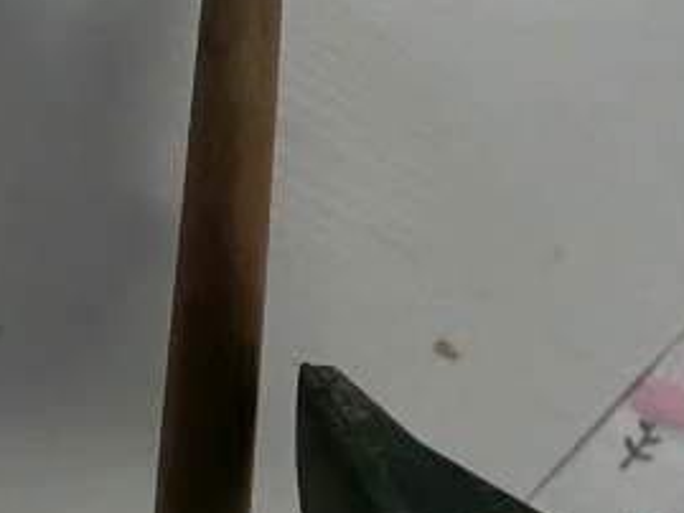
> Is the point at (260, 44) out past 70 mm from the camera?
yes
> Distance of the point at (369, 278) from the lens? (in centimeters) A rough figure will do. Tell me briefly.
From the viewpoint of this photo, the point at (369, 278) is 20 cm away.
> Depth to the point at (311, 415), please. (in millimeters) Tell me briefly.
The point at (311, 415) has a depth from the camera of 123 mm.
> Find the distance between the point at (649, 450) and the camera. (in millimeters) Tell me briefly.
In this image, the depth of the point at (649, 450) is roughly 238 mm.
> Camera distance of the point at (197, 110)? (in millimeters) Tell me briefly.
Along the camera's viewing axis, the point at (197, 110) is 141 mm out.
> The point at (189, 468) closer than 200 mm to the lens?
yes
